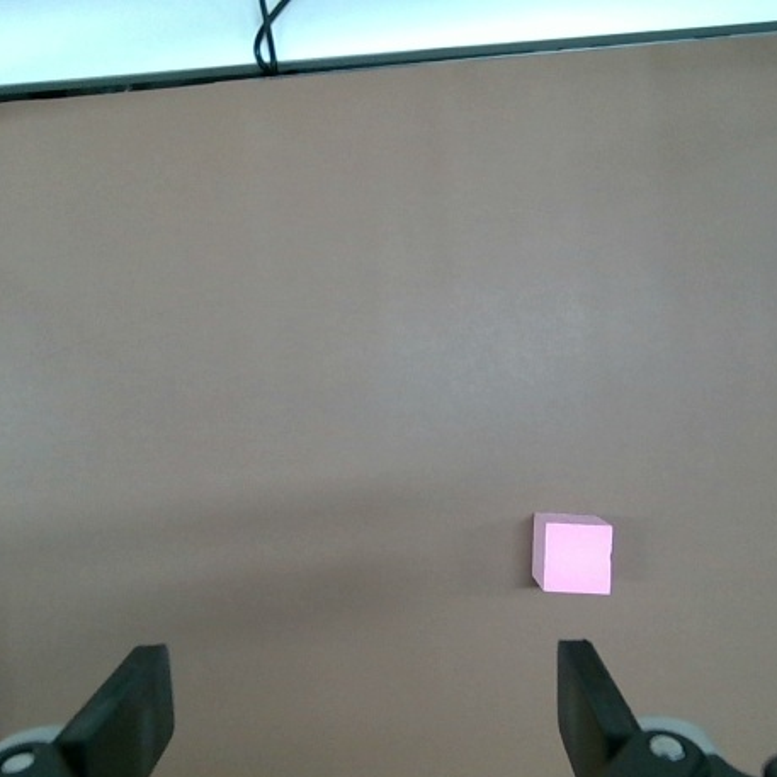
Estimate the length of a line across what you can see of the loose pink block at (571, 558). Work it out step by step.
True size ~ 6.9 cm
Edge pixels: (571, 594), (573, 516)
Size in pixels = sqrt((573 - 571)**2 + (594 - 516)**2) = 78 px
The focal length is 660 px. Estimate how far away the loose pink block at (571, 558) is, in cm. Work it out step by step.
Depth = focal length * true size / size in pixels = 660 * 6.9 / 78 = 58.4 cm
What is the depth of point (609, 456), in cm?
64.0
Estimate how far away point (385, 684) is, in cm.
64.5
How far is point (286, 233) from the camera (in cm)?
64.1
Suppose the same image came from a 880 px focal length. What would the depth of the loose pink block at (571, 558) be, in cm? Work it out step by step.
Depth = focal length * true size / size in pixels = 880 * 6.9 / 78 = 77.8 cm
